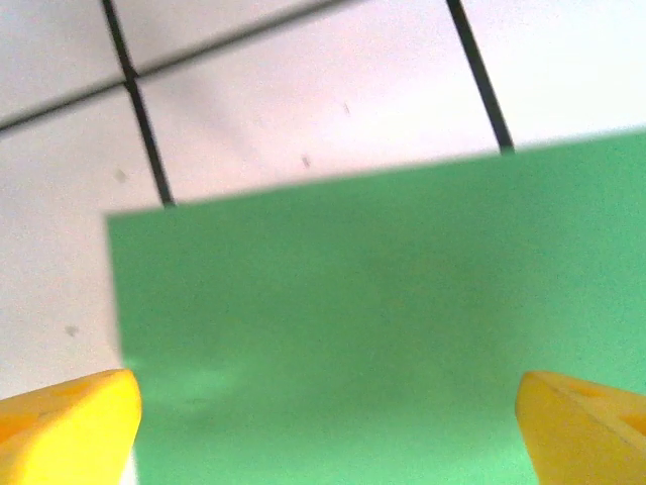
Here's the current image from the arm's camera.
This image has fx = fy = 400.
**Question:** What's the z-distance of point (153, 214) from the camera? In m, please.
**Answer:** 0.123 metres.

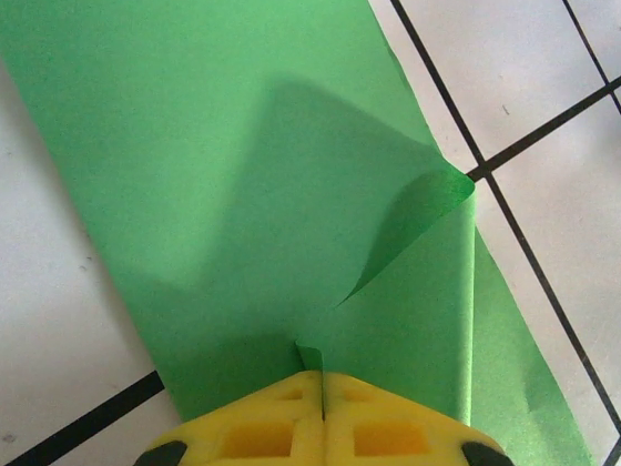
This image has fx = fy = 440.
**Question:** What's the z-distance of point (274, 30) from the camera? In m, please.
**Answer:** 0.113 metres.

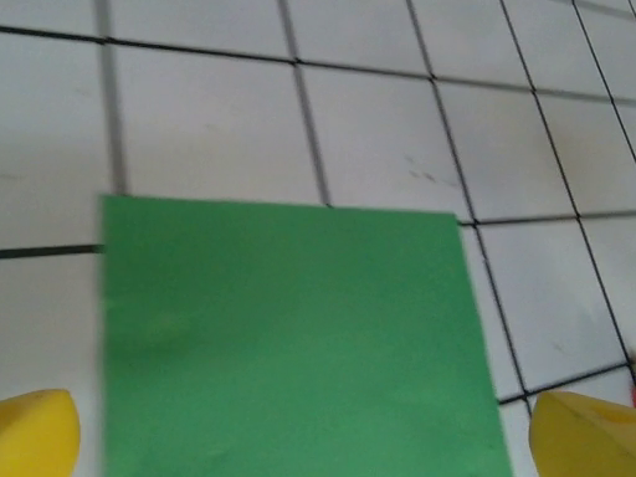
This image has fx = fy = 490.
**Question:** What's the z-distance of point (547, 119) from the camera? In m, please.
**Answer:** 0.367 metres.

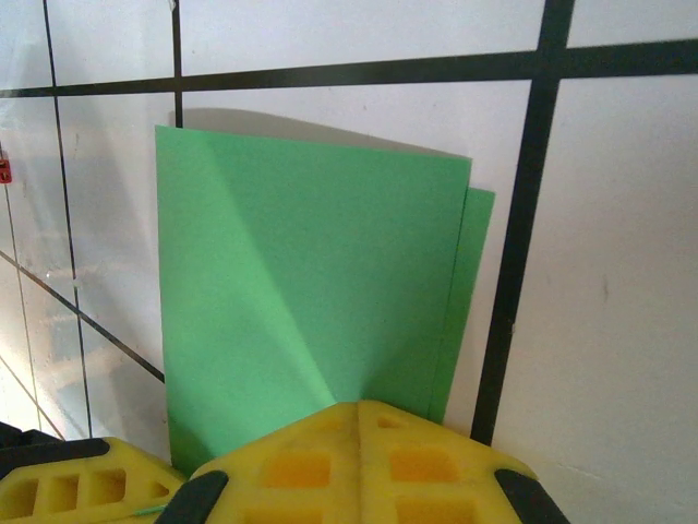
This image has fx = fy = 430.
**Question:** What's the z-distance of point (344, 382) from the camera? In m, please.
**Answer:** 0.096 metres.

